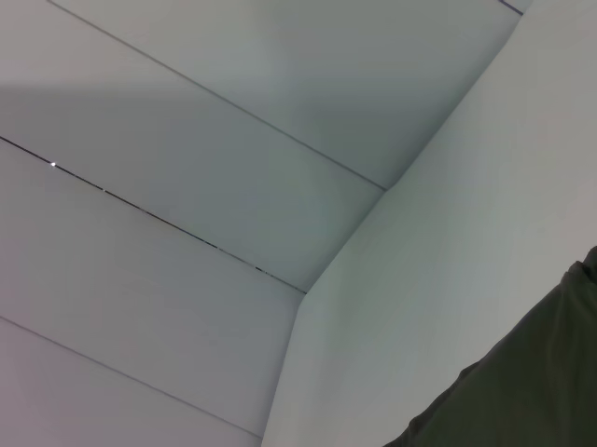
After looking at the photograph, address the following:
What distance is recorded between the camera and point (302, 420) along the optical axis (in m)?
0.903

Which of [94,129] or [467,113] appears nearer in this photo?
[467,113]

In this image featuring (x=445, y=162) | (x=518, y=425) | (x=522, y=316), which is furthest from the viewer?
(x=445, y=162)

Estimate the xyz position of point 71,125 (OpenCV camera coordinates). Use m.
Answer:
(-0.487, -0.211, 1.193)

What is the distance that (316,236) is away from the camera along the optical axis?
1241 mm

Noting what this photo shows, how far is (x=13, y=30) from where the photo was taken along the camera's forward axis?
1088 millimetres

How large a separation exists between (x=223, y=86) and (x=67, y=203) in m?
0.444

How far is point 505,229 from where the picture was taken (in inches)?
23.41

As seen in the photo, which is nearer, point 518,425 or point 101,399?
point 518,425

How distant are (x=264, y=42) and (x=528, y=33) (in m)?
0.434

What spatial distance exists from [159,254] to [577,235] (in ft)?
3.098

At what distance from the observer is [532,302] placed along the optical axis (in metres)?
0.487

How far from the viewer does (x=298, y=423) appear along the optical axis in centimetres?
91.3

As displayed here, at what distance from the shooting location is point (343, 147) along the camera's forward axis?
1.095 metres

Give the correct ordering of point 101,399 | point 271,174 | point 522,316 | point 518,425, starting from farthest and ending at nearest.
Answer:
point 271,174 > point 101,399 > point 522,316 > point 518,425

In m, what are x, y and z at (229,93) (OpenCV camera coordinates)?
(-0.143, -0.252, 1.075)

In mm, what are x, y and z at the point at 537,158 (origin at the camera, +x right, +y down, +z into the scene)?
(249, -72, 607)

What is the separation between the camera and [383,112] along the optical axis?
1.035 metres

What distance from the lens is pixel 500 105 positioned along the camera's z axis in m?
0.789

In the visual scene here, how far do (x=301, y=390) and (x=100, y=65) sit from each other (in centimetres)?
71.9

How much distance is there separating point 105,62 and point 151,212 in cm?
35.1

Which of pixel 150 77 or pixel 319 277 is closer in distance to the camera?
pixel 150 77

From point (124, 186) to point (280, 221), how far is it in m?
0.358
